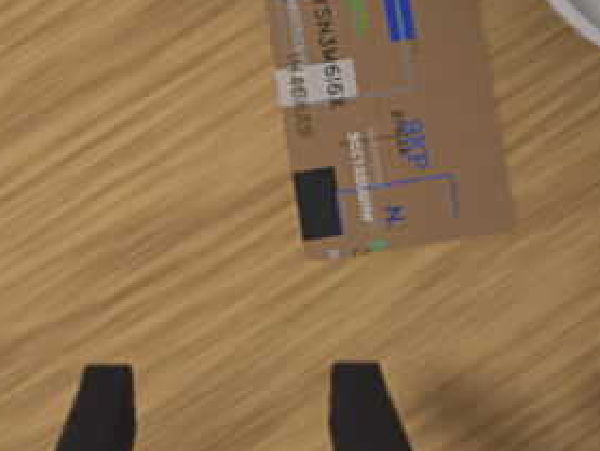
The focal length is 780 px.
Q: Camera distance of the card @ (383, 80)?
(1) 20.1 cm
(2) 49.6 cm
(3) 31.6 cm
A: 1
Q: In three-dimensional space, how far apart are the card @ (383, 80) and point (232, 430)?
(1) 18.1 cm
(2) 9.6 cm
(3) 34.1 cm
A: 2
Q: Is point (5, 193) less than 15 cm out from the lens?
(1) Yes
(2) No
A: 2
